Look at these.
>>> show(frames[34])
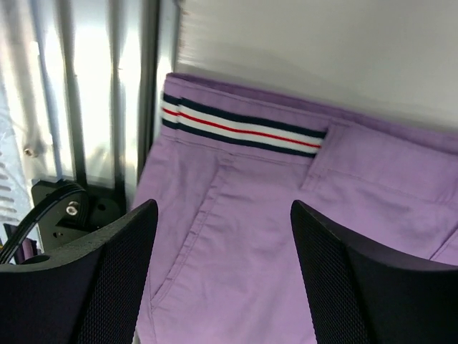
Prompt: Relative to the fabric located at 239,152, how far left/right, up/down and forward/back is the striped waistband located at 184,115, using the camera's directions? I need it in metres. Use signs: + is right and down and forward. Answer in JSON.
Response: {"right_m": -0.033, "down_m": -0.021, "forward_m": -0.014}

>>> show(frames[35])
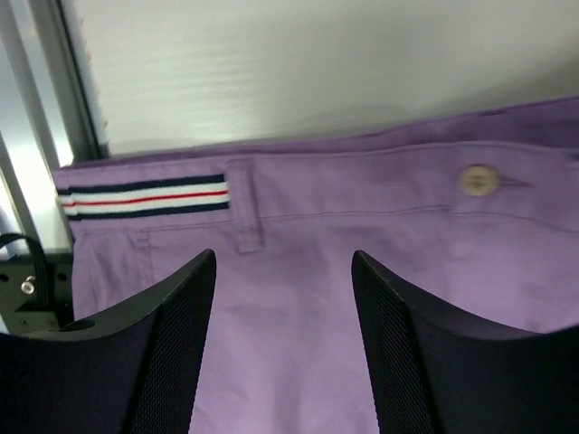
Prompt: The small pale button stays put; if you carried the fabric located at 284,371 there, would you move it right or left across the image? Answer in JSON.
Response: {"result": "right"}

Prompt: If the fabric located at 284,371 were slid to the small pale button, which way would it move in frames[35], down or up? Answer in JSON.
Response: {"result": "up"}

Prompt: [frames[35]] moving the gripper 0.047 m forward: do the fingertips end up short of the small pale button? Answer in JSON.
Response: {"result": false}

